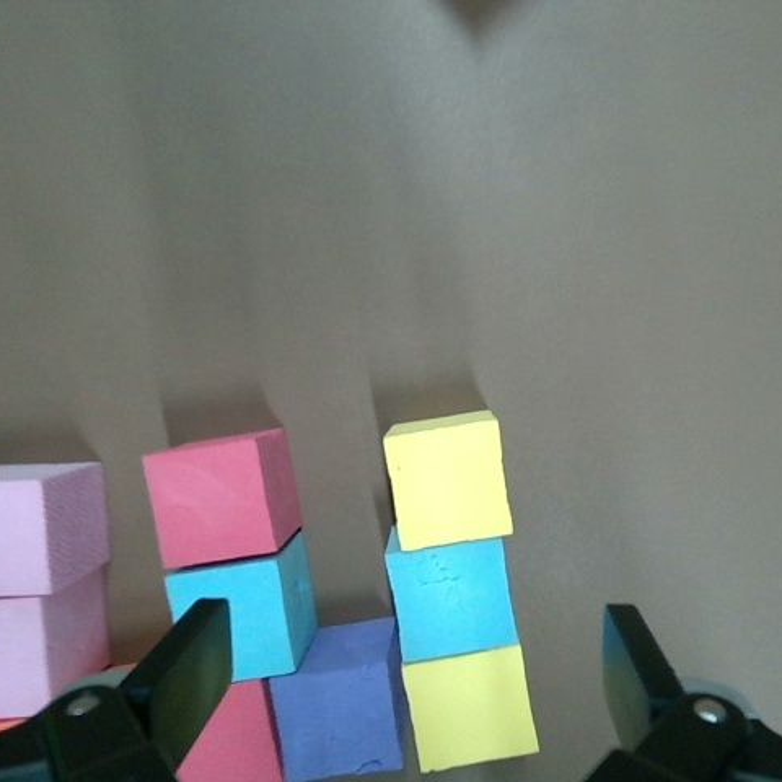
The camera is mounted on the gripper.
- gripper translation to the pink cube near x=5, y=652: 22 centimetres to the left, 8 centimetres down and 15 centimetres forward
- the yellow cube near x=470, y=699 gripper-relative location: 2 centimetres to the right, 11 centimetres down and 15 centimetres forward
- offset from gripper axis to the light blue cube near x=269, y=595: 9 centimetres to the left and 5 centimetres down
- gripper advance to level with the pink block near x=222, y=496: 15 centimetres
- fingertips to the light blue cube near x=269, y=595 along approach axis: 15 centimetres
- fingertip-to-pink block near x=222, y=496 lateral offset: 11 centimetres to the left
